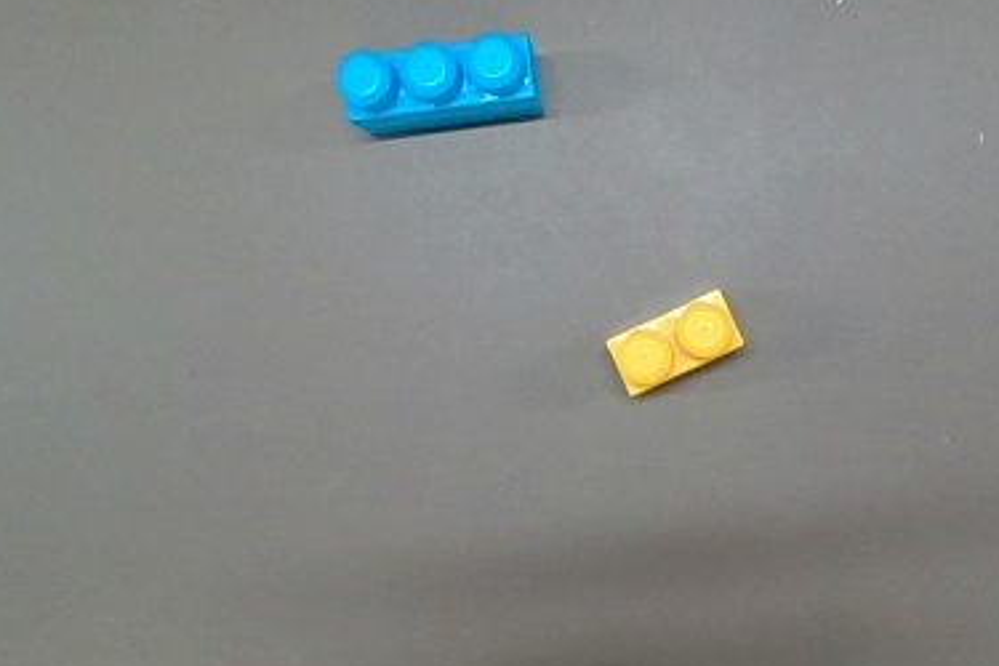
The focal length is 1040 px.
Prompt: Is the width of the blue brick at pixel <432, 83> over 2 centimeters?
A: No B: Yes
Response: B

Prompt: Looking at the picture, would you say the blue brick at pixel <432, 83> is left or right of the small yellow-orange plastic block at pixel <688, 336>?
A: right B: left
Response: B

Prompt: Does the small yellow-orange plastic block at pixel <688, 336> need to move down or up in the image so that it reaches the blue brick at pixel <432, 83>?
A: up B: down
Response: A

